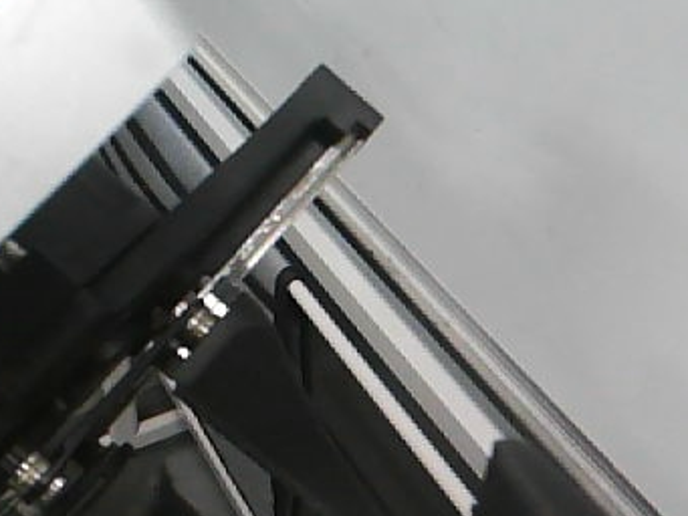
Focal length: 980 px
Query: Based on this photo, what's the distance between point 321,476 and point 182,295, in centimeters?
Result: They're about 4.5 centimeters apart.
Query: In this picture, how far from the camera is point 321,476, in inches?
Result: It's roughly 7.6 inches from the lens.
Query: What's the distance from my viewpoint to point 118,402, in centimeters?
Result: 18.3 centimeters.
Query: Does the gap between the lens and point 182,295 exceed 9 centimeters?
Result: Yes.
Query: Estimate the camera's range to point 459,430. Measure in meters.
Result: The depth is 0.447 meters.
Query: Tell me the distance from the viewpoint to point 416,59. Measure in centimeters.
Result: Around 39.9 centimeters.
